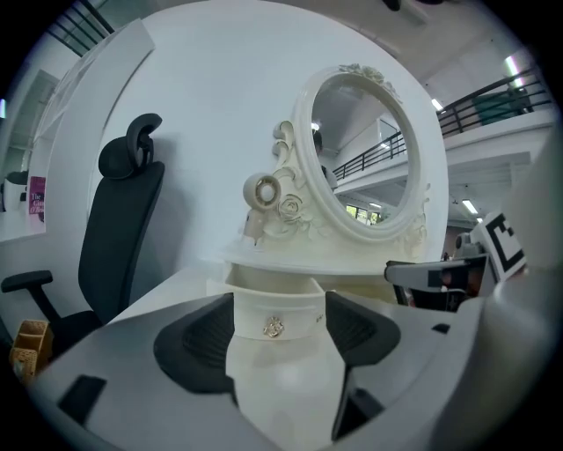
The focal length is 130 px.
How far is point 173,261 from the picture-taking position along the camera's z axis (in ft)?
1.148

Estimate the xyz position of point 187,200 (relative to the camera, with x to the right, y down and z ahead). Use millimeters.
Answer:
(-274, -79, 340)

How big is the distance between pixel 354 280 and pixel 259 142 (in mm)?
489

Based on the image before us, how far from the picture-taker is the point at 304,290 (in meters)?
0.229

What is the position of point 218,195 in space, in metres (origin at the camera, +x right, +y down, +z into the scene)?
(-0.175, -0.087, 0.346)

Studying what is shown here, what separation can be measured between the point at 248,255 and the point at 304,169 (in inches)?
9.56

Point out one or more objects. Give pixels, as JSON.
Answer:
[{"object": "gold knob", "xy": [274, 329]}]

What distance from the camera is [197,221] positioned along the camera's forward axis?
1.144 feet

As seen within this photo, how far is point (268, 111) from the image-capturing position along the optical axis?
31.5 cm

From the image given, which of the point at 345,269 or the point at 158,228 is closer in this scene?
the point at 345,269

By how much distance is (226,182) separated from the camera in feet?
1.128

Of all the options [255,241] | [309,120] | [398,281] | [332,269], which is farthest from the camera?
[309,120]

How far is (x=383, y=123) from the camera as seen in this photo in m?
0.375

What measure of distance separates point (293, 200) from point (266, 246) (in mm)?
133

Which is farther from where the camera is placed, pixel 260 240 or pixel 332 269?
pixel 260 240

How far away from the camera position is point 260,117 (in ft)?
1.044

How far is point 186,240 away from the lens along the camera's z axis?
0.350 metres

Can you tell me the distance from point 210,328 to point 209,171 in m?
0.388
